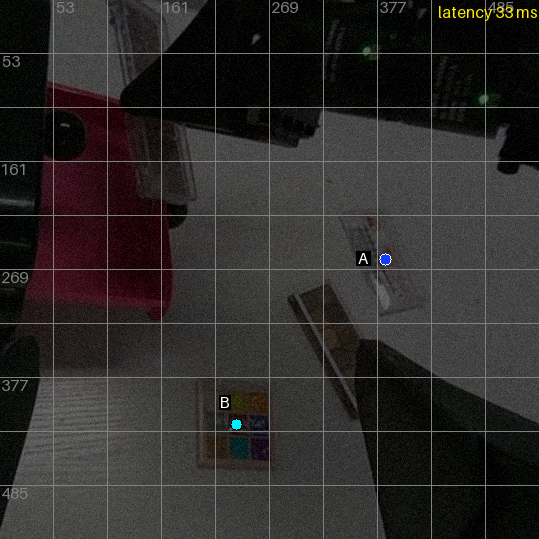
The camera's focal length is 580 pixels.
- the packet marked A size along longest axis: 4.7 inches
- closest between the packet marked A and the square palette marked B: the square palette
